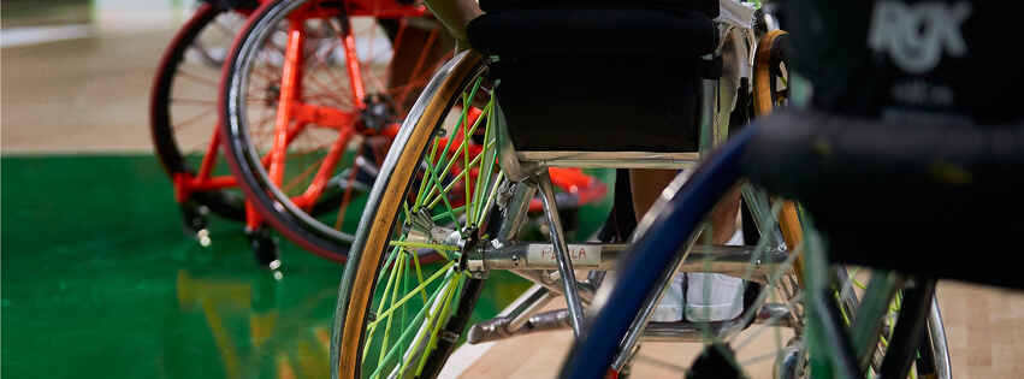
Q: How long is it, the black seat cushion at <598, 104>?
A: Approx. 31 cm.
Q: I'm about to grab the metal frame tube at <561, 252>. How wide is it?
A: Approx. 2 cm.
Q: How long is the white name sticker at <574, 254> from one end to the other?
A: Approx. 12 cm.
